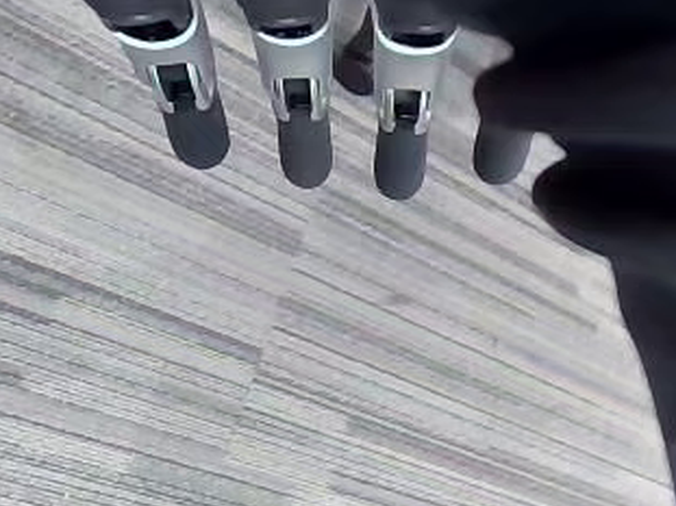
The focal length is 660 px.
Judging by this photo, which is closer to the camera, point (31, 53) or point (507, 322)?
point (31, 53)

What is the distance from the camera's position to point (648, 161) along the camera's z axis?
6.6 cm

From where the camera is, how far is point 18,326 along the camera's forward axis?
53.0 centimetres

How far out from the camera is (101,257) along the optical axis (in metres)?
0.553

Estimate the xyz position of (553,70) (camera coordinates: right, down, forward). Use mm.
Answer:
(23, -19, 66)

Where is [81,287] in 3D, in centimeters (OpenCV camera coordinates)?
(-20.3, 2.9, 54.7)

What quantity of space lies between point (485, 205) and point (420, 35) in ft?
1.908

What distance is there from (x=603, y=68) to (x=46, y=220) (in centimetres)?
54.2

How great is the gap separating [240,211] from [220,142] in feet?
1.392

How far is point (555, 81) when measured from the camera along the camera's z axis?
66mm

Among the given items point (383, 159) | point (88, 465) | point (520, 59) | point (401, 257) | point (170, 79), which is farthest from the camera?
point (401, 257)

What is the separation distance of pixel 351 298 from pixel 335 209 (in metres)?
0.088

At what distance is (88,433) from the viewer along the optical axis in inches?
21.40

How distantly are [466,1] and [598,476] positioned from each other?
0.767 m

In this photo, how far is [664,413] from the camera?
8.1 cm

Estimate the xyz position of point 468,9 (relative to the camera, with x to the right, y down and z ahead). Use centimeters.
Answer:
(1.5, -2.7, 7.1)

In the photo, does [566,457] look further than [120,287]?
Yes

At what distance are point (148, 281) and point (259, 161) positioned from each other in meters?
0.146

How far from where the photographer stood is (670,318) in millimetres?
71

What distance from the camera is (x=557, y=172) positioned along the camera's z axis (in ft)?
0.257

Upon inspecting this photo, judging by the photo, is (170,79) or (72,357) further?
(72,357)

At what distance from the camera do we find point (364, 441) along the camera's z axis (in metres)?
0.627

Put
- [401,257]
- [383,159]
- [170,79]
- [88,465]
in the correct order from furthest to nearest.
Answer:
[401,257]
[88,465]
[383,159]
[170,79]
